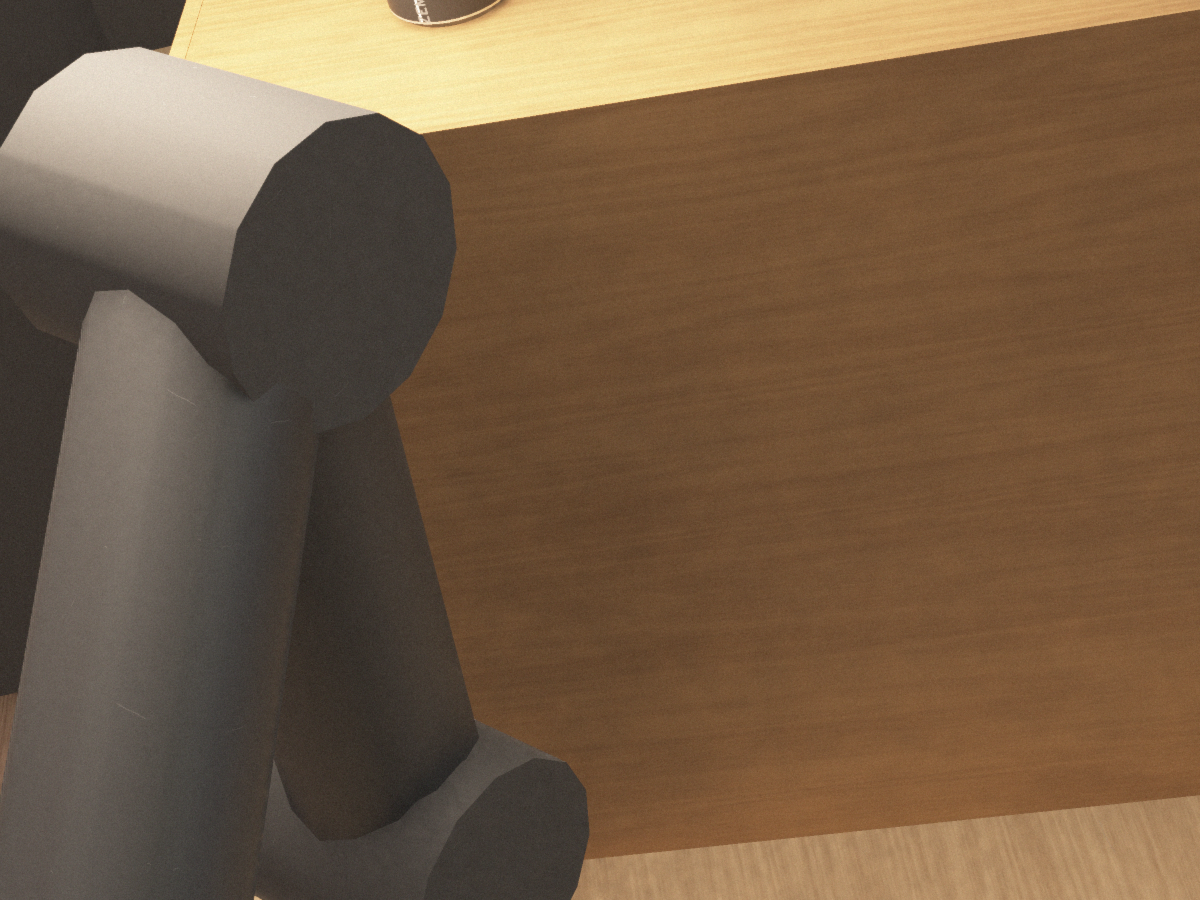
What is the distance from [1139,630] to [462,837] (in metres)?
0.33

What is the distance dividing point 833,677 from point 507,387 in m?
0.22

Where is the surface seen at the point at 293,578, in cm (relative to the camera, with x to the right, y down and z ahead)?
(-9.7, 4.1, 71.0)

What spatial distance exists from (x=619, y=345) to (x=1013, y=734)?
295mm

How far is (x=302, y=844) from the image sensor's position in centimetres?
88.0

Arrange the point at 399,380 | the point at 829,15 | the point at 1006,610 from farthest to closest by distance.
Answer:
the point at 1006,610, the point at 829,15, the point at 399,380

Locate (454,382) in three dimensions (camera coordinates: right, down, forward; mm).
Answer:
(-59, -27, 911)

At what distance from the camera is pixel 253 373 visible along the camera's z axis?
691 millimetres

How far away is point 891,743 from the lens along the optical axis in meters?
1.05

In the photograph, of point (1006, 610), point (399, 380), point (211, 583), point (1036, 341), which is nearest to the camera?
point (211, 583)

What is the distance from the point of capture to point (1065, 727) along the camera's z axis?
1.04 m

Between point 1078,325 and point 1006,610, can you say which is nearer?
point 1078,325

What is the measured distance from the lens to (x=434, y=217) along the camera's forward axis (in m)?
0.74

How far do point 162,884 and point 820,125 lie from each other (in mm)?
364

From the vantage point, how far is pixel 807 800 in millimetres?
1082

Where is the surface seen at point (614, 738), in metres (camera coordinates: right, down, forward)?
(0.007, 0.136, 1.056)

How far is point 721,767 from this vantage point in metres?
1.07

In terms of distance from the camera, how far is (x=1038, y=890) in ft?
3.44

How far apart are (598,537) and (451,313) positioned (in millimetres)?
135

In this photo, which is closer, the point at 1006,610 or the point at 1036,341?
the point at 1036,341

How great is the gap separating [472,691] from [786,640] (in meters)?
0.15

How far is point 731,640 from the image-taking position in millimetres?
1009
